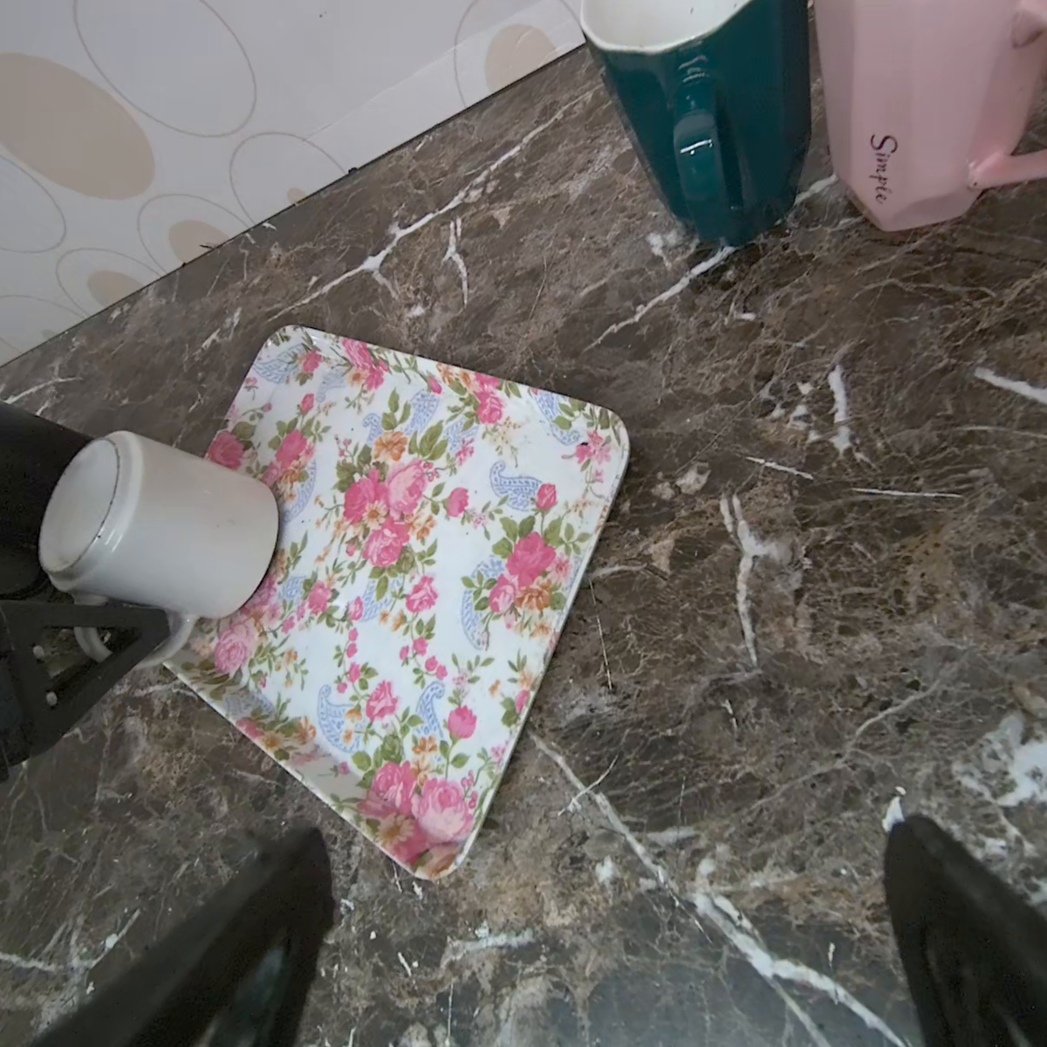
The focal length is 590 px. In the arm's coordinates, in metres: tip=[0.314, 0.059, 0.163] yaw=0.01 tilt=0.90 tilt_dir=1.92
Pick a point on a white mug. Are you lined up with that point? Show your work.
White mug: at (174, 526)
Spot straight below the gripper: (757, 798)
Gap right in the picture ≈ -0.276 m
Gap up in the picture ≈ 0.120 m
Picture right, in the arm's axes = (cos(yaw), sin(yaw)) = (cos(0.01), sin(0.01)) = (1.000, 0.010)
Picture up, in the arm's axes = (-sin(yaw), cos(yaw)) = (-0.010, 1.000)
Move = gap right × picture right + gap up × picture up = -0.276 × (1.000, 0.010) + 0.120 × (-0.010, 1.000) = (-0.277, 0.117) m
Goal = tip + move = (0.314, 0.059) + (-0.277, 0.117) = (0.037, 0.176) m
Distance to move = √((-0.277)² + 0.117²) = 0.301 m
Lined up (within 0.02 m)? 0.301 ≥ 0.02, so no
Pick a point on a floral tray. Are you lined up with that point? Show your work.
Floral tray: at (427, 581)
Spot straight below the gripper: (757, 798)
Gap right in the picture ≈ -0.161 m
Gap up in the picture ≈ 0.096 m
Picture right, in the arm's axes = (cos(yaw), sin(yaw)) = (cos(0.01), sin(0.01)) = (1.000, 0.010)
Picture up, in the arm's axes = (-sin(yaw), cos(yaw)) = (-0.010, 1.000)
Move = gap right × picture right + gap up × picture up = -0.161 × (1.000, 0.010) + 0.096 × (-0.010, 1.000) = (-0.162, 0.094) m
Goal = tip + move = (0.314, 0.059) + (-0.162, 0.094) = (0.152, 0.153) m
Distance to move = √((-0.162)² + 0.094²) = 0.187 m
Lined up (within 0.02 m)? 0.187 ≥ 0.02, so no
